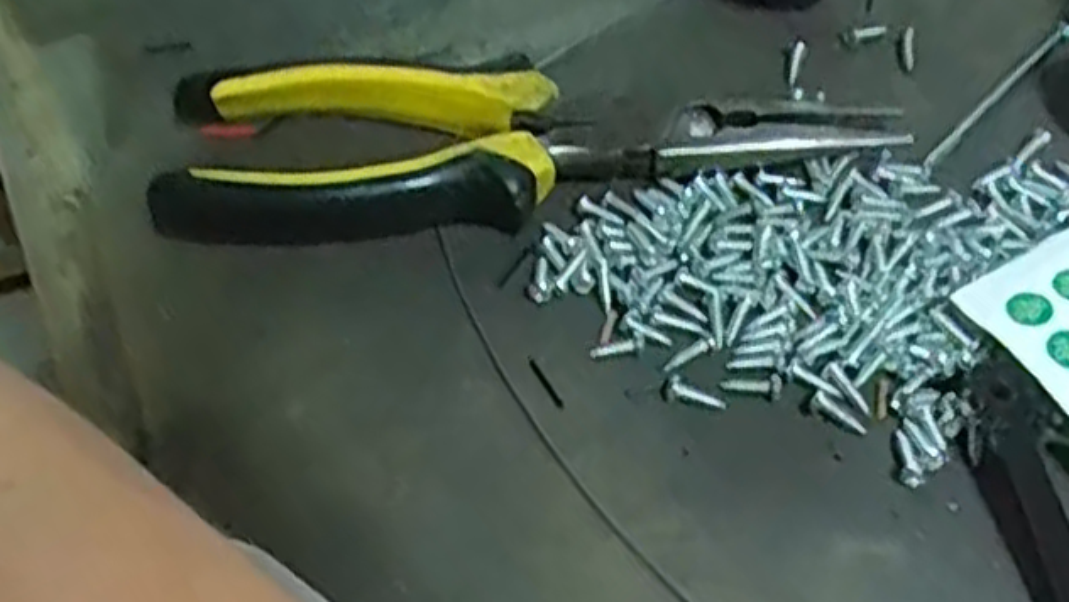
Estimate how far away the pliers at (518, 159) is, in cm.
30.0
